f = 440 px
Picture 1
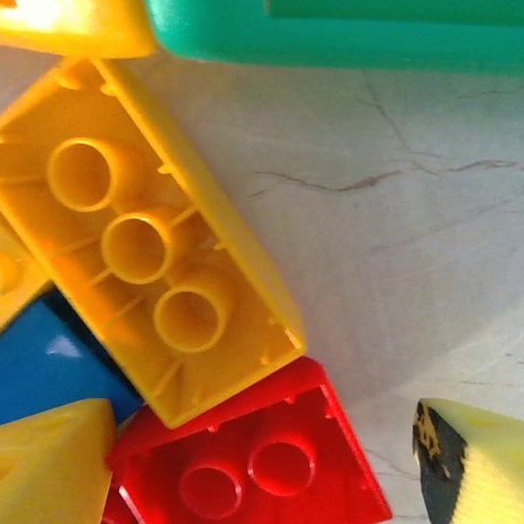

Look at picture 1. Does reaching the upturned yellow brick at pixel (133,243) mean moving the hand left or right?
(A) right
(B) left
(B) left
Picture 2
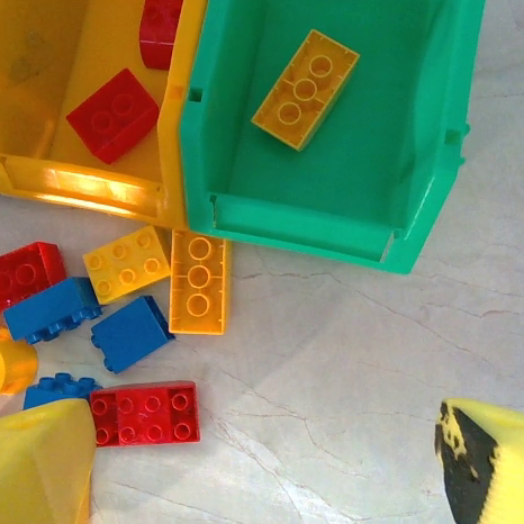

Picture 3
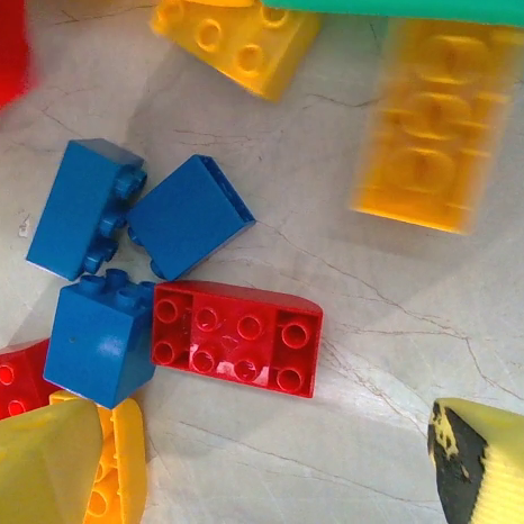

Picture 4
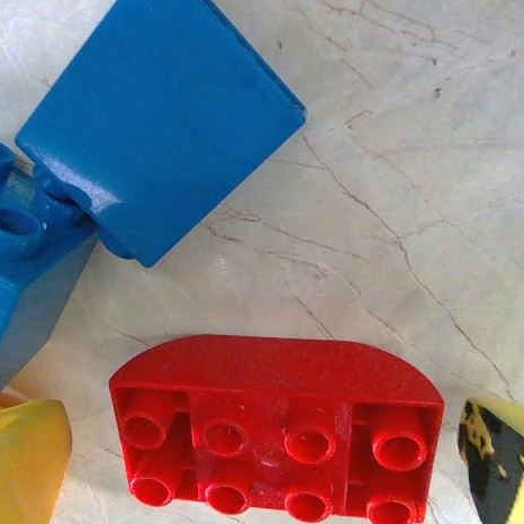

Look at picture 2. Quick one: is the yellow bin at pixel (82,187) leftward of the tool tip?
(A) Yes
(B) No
(A) Yes
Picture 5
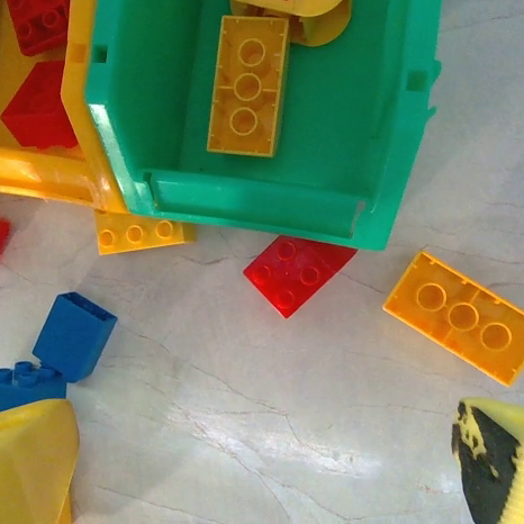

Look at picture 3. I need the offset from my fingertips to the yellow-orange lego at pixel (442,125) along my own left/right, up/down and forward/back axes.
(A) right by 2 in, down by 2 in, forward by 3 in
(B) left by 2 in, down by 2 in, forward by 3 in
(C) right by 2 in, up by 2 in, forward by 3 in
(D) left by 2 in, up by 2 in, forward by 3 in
(C) right by 2 in, up by 2 in, forward by 3 in
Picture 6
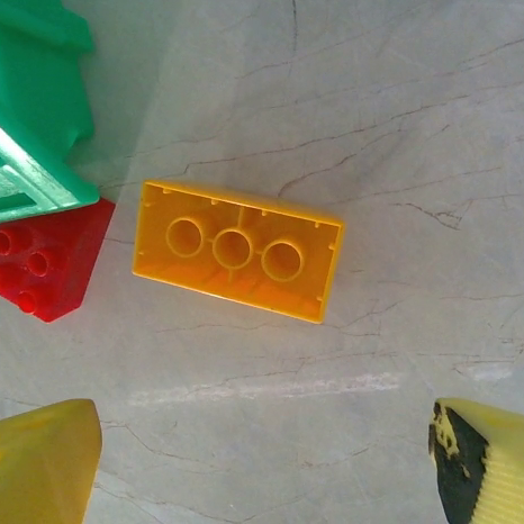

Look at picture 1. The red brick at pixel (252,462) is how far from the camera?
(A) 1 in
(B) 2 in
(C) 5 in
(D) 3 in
(D) 3 in
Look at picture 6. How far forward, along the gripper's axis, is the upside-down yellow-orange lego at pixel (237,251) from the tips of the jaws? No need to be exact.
2 in.
